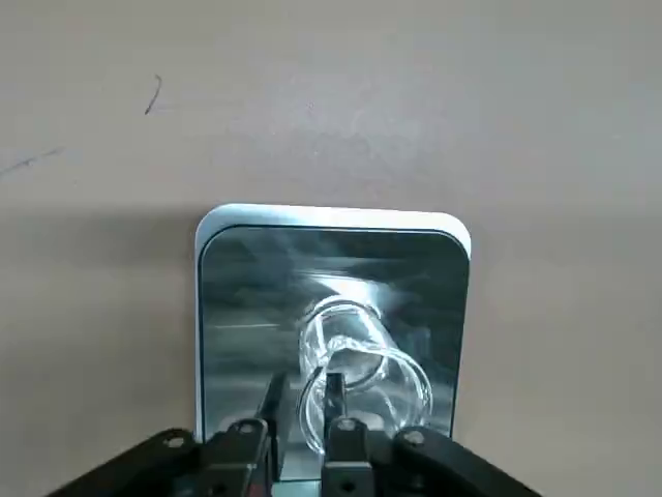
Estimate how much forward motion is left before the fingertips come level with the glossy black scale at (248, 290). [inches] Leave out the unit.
1.9

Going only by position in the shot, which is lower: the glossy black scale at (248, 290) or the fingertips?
The fingertips.

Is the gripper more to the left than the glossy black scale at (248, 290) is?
No.

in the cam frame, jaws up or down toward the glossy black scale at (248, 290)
up

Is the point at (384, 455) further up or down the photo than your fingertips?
Down.

